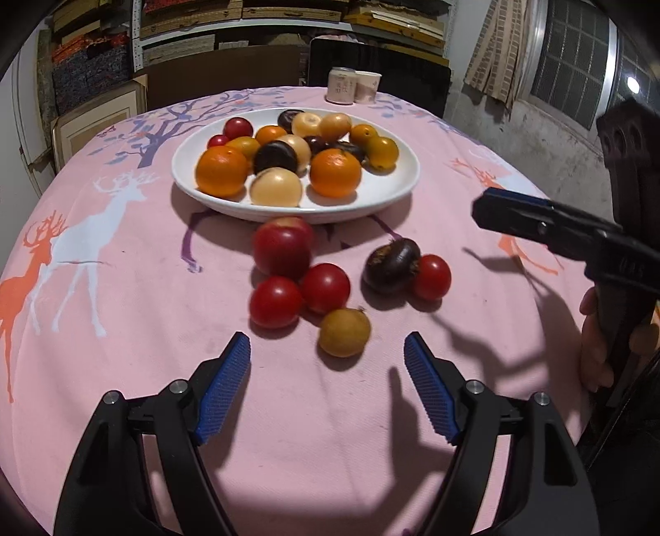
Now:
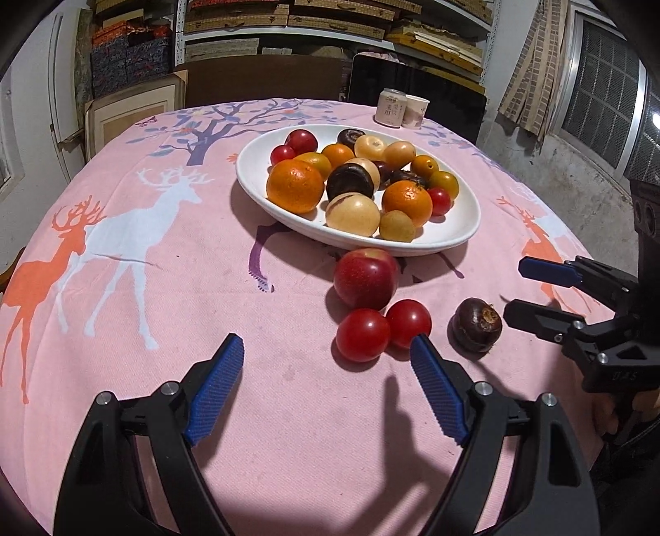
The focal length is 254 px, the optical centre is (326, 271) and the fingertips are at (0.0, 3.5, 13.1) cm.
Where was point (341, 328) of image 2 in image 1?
[250, 297]
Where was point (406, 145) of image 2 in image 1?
[340, 116]
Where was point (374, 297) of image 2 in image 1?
[287, 264]
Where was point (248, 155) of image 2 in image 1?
[184, 150]
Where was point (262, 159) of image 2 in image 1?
[198, 151]
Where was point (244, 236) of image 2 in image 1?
[179, 225]
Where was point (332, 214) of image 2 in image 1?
[253, 191]
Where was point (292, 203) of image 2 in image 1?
[217, 187]
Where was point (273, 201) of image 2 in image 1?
[199, 189]
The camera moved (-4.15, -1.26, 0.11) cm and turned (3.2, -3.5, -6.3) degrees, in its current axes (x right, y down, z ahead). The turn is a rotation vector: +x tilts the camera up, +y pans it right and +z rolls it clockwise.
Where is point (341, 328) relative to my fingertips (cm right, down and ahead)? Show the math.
Same point in image 1: (250, 297)
Lens distortion: small
With the camera's turn undone = (250, 297) rotated by (-3.2, 3.5, 6.3) degrees = (263, 303)
Disparity in x = 263 - 341 = -78 px
Pixels from centre = 263 - 326 = -63 px
Depth = (focal length × move right - pixels from centre × move ahead) / disparity = (254 × (-4.15) - (-63) × 0.11) / (-78) = (-1054.1 - (-6.93)) / (-78) = -1047.17 / (-78) = 13.4 cm
Right of the camera = (x - centre x) × depth / focal length = (341 - 326) × 13.4 / 254 = 0.8 cm
Down from the camera = (y - centre y) × depth / focal length = (328 - 271) × 13.4 / 254 = 3.0 cm
Offset = (right, down, depth) - fingertips = (0.8, 3.0, 13.4) - (0.0, 3.5, 13.1) = (0.8, -0.5, 0.3) cm
Between the fingers? yes
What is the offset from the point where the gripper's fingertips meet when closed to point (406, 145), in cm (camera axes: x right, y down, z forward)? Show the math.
Same point in image 1: (340, 116)
Lens distortion: too large to triangulate
Estimated depth ≈ 25.4 cm
Right of the camera ≈ 9.2 cm
Down from the camera ≈ -14.4 cm
Offset = (right, down, depth) - fingertips = (9.2, -14.4, 25.4) - (0.0, 3.5, 13.1) = (9.2, -17.9, 12.3) cm
Between the fingers? no
